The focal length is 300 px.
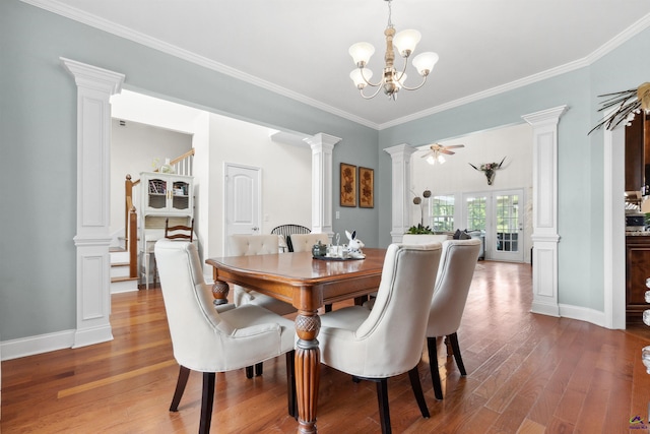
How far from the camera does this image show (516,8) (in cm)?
235

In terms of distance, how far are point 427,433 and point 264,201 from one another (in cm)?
484

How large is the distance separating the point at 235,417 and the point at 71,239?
80.7 inches

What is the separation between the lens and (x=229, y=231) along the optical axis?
532 cm

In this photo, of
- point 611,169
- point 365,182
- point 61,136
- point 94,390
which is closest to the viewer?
point 94,390

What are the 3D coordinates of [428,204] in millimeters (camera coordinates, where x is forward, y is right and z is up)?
(9594, 3323, 393)

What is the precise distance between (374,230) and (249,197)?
2382 millimetres

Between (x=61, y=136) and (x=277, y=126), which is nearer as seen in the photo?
(x=61, y=136)

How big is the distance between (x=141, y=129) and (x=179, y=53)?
4691mm

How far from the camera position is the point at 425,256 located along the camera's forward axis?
1273 millimetres

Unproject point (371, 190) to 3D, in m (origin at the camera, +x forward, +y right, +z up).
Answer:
(5.01, 0.78, 0.44)

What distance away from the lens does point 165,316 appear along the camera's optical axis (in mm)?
3193

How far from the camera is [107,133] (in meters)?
2.60

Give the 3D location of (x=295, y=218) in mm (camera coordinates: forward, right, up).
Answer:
(6246, -629, -21)

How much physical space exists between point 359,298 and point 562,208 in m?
2.48

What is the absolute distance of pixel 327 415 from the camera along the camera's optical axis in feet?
5.14

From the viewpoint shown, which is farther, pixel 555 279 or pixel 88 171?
pixel 555 279

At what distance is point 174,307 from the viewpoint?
4.52 feet

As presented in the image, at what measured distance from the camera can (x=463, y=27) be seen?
2.58 m

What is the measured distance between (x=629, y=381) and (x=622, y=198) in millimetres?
1804

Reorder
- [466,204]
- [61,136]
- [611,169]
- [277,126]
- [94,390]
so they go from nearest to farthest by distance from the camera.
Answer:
[94,390] < [61,136] < [611,169] < [277,126] < [466,204]

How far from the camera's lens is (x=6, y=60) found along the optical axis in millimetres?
2219

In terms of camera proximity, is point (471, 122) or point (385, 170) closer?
point (471, 122)
